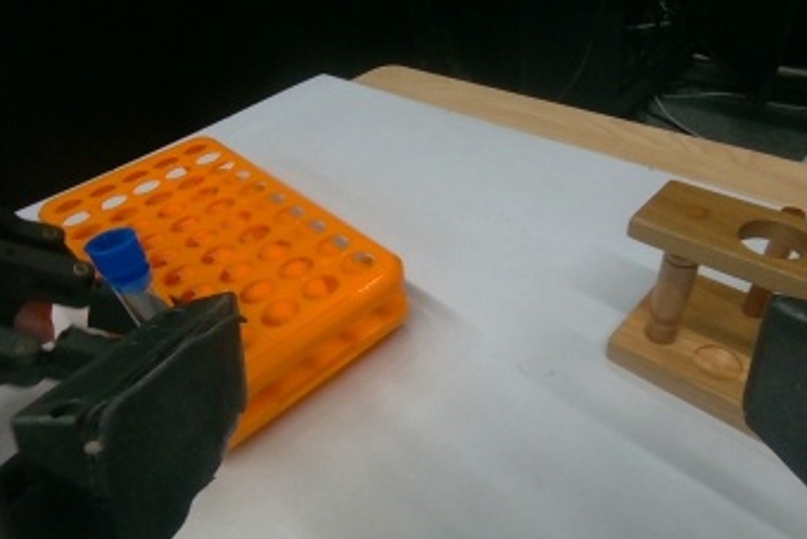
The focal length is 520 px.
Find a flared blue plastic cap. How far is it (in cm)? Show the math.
Location: (115, 250)
Opposite edges: (106, 233), (134, 291)
Apparent span = √((134 - 106)² + (291 - 233)²) = 64 px
Physical span ≈ 2.1 cm
Depth = focal length × physical span / apparent span = 520 × 2.1 / 64 = 17.1 cm
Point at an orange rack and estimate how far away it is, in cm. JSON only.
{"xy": [236, 236], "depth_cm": 28.5}
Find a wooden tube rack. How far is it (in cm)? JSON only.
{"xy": [684, 338], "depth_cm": 23.9}
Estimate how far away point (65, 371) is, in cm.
18.3
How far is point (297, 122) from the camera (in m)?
0.506
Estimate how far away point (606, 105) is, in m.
1.601
